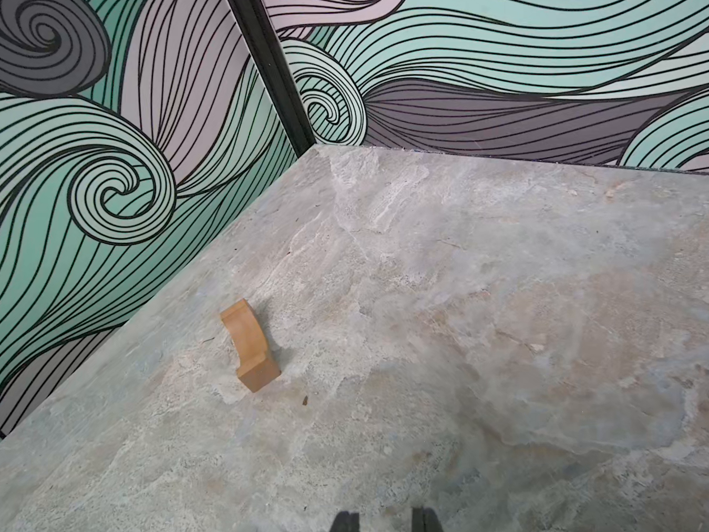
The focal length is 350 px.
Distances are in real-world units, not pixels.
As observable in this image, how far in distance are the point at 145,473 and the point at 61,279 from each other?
23.2 centimetres

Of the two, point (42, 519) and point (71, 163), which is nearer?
point (42, 519)

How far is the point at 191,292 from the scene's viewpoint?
33.3cm

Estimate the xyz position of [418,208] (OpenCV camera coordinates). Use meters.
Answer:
(0.059, -0.049, 0.316)

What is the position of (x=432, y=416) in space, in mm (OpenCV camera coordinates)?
(48, 86, 215)

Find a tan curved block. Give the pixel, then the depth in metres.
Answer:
[252, 346], 0.272 metres

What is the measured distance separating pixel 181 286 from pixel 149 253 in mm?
135

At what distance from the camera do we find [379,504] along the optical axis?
0.649ft

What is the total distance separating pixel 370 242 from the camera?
0.31 meters

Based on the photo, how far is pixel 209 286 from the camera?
0.33 metres

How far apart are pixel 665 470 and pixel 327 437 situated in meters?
0.18

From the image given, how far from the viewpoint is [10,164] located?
332 mm

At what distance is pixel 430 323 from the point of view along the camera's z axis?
0.25 metres

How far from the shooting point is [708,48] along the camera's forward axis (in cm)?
25.1

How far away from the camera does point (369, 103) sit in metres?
0.44

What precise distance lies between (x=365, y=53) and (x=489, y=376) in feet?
1.18

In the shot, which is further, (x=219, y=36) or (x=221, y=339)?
(x=219, y=36)

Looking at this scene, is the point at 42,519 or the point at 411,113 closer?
the point at 42,519
